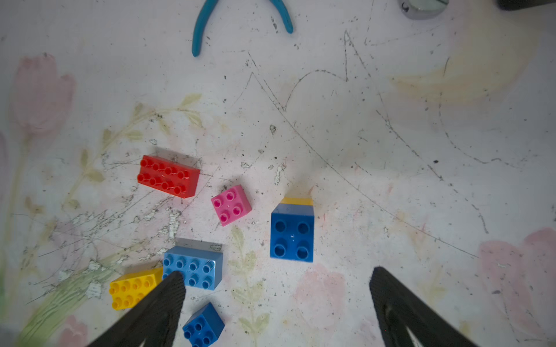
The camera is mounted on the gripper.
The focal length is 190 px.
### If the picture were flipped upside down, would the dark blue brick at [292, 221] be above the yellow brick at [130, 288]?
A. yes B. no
B.

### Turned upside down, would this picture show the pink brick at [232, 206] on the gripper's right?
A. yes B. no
A.

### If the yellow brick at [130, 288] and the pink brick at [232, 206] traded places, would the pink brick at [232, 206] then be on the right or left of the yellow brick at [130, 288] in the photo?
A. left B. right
A.

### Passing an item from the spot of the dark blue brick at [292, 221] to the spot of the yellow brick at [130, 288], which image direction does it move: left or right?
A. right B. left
B.

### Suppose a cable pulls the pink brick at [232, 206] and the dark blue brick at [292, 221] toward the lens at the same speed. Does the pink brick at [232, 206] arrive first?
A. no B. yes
A.

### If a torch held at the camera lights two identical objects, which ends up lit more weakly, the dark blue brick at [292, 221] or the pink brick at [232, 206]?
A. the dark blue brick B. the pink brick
B.

